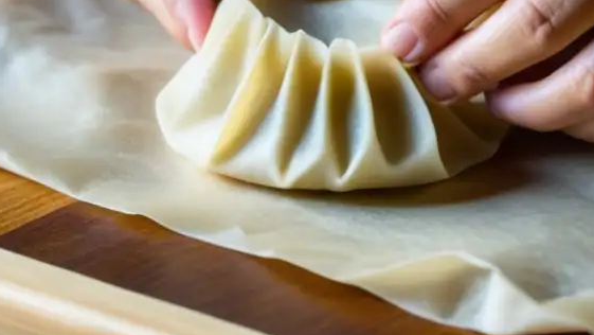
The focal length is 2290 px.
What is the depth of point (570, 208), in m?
0.750
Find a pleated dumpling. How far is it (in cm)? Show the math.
Position in the image: (312, 95)
Edges: (189, 63), (495, 147)
Span in the image = √((495 − 189)² + (147 − 63)²) = 317 px
Actual span ≈ 10.8 cm
Depth = focal length × actual span / span in the image = 2290 × 10.8 / 317 = 78.0 cm
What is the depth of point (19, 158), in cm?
76.8
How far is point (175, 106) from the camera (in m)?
0.790
